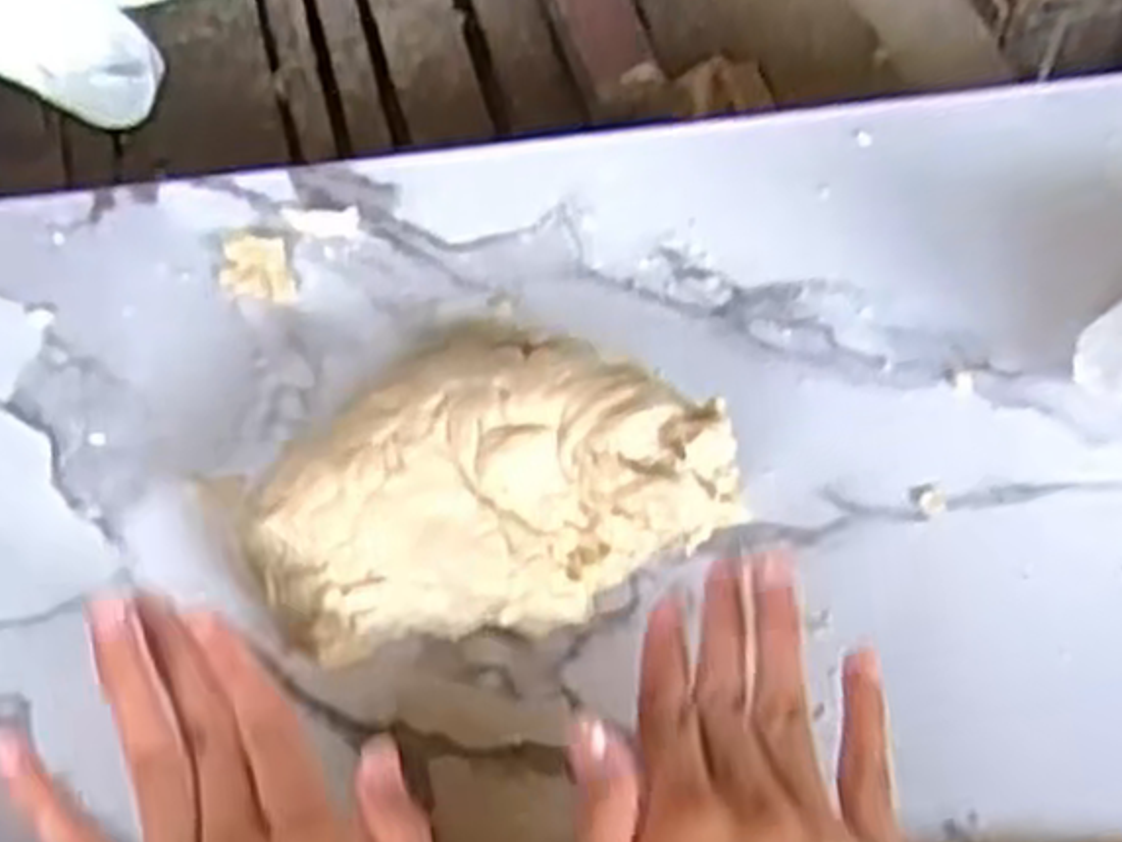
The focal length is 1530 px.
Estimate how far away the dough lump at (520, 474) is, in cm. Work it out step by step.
Opposite edges: (280, 635), (663, 378)
Actual size ~ 14.1 cm
Apparent size = sqrt((663 - 280)**2 + (635 - 378)**2) = 461 px
Depth = focal length * actual size / apparent size = 1530 * 14.1 / 461 = 46.8 cm
